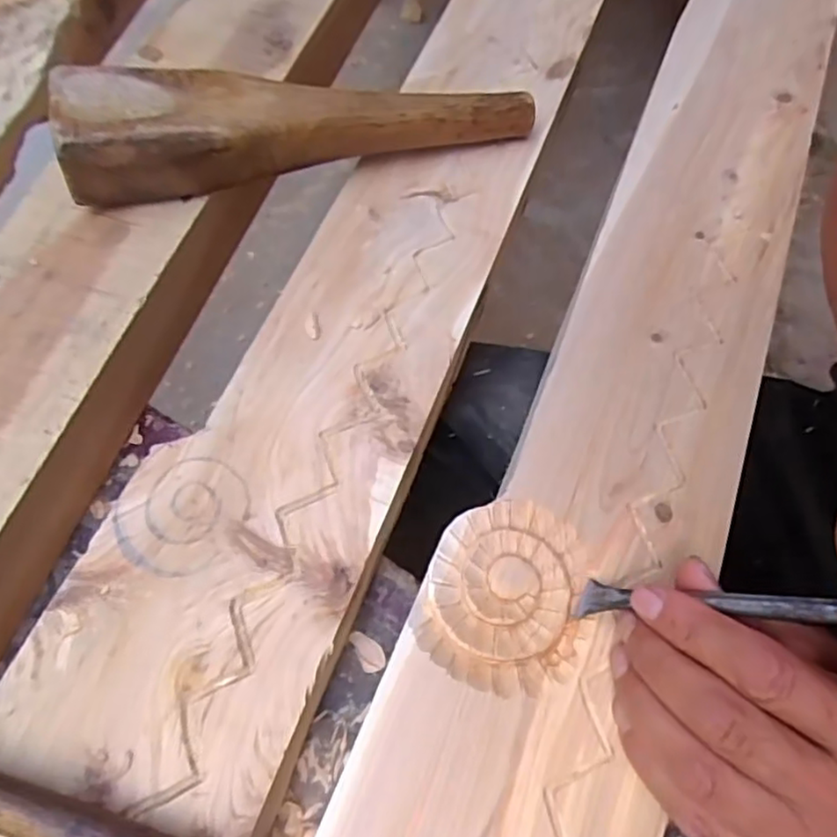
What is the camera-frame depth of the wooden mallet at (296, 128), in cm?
37.7
